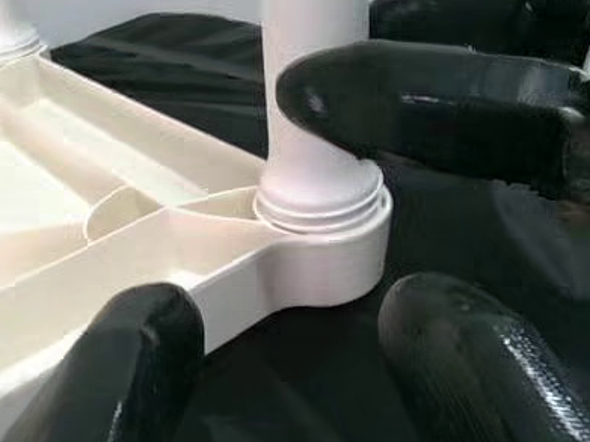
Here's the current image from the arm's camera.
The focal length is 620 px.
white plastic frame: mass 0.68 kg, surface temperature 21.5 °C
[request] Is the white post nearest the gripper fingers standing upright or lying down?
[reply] It is standing upright.
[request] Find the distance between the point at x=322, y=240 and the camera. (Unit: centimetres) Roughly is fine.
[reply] 22 cm
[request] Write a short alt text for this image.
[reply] Black gripper fingers near a white plastic frame with a round post at its corner.
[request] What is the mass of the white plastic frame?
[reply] The white plastic frame has a mass of 0.68 kg.
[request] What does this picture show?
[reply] A close view of a white plastic piece with a round post standing in its rounded corner, with black gripper fingers around it and dark material behind.
